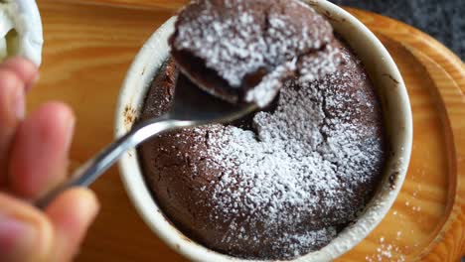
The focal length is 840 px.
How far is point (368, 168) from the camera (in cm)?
29.6
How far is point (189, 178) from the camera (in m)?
0.284
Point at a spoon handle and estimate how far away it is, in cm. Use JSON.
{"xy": [112, 155], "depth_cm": 23.8}
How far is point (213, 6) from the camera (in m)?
0.257
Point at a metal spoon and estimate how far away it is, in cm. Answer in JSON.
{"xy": [177, 118], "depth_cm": 26.2}
